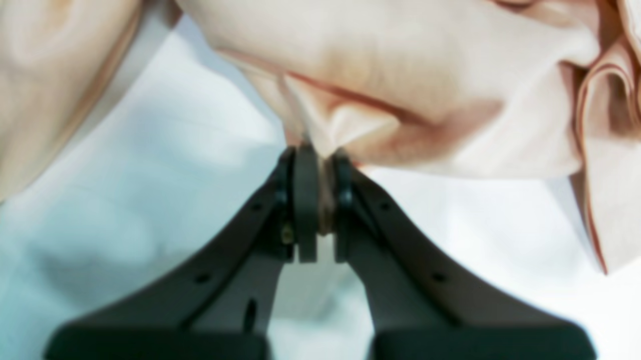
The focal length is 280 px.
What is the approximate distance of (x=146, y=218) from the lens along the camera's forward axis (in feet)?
0.430

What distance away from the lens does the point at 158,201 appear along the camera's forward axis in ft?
0.430

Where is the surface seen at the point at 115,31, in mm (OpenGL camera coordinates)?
(-96, 70, -127)

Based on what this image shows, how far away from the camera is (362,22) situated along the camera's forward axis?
113 millimetres

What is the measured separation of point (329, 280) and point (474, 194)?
83 millimetres

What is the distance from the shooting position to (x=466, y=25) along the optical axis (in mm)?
110

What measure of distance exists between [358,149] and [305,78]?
0.037 metres

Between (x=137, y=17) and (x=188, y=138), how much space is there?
6.5 cm

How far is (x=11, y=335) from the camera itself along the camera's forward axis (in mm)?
131

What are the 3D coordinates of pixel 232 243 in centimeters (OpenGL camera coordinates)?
(-2.2, -1.6, -6.9)

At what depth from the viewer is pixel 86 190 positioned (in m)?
0.133

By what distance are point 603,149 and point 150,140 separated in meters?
0.209

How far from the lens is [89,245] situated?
13.1cm

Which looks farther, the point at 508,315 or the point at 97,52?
the point at 97,52

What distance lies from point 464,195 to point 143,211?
15.6 centimetres

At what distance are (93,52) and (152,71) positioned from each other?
24 mm

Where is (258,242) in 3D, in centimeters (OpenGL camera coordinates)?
(-1.6, -1.6, -7.2)

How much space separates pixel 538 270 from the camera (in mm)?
132

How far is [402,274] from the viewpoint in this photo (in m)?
0.062

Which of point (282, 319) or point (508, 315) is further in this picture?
point (282, 319)
